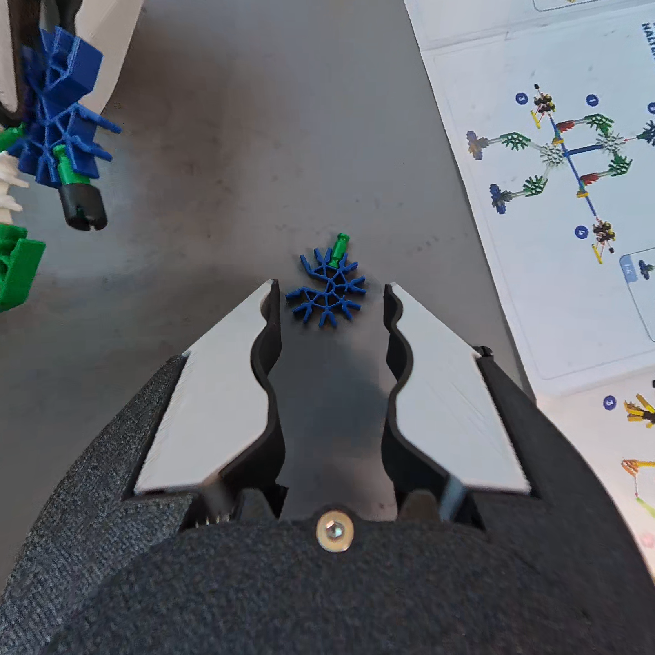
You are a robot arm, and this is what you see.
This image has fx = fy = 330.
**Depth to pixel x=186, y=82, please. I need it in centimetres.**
16.9 centimetres from the camera.

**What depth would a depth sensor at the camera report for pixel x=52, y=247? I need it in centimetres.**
Roughly 16.0 centimetres.

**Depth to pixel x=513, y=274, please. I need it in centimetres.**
I'd estimate 16.1 centimetres.

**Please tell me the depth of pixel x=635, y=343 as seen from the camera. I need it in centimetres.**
Its depth is about 15.7 centimetres.

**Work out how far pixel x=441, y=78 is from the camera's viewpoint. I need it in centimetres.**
Close to 17.0 centimetres.

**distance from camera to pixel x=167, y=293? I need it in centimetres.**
Pixel x=167, y=293 sits about 15.8 centimetres away.

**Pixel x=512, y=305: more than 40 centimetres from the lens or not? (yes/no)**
No

